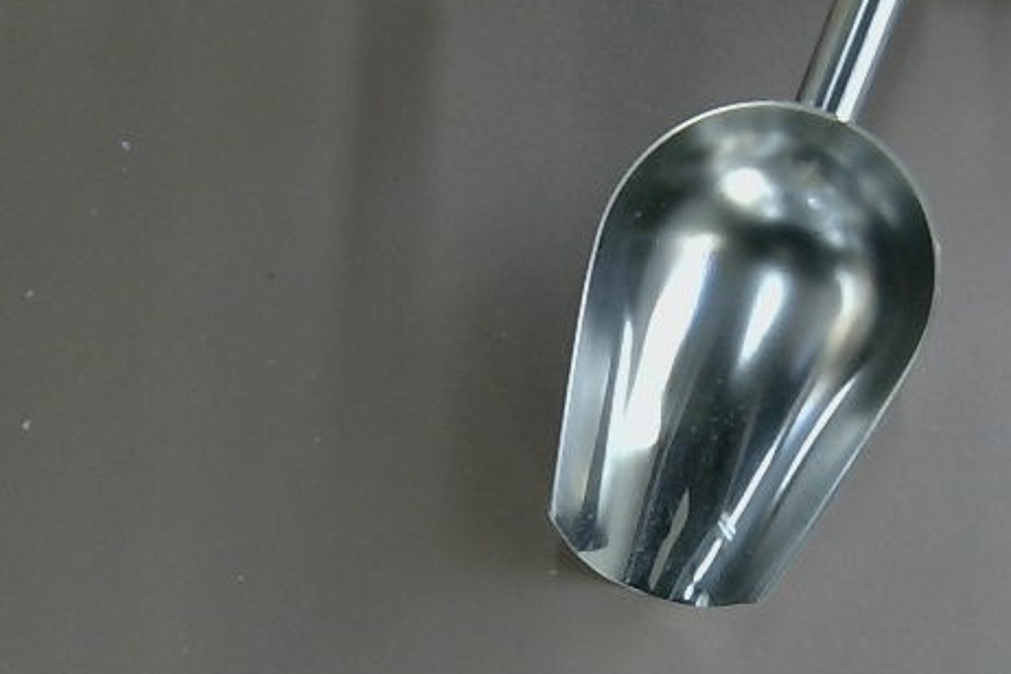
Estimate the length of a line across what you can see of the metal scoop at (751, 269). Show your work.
True span ≈ 9.8 cm
Endpoints: (596, 241), (932, 303)
Span in pixels = √((932 - 596)² + (303 - 241)²) = 342 px
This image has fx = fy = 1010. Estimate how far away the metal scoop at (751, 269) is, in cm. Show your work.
Depth = focal length × true span / span in pixels = 1010 × 9.8 / 342 = 28.9 cm
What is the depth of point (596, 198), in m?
0.33
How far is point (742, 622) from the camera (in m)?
0.32
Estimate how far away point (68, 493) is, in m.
0.32
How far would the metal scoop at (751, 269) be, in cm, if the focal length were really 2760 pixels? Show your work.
Depth = focal length × true span / span in pixels = 2760 × 9.8 / 342 = 79.1 cm
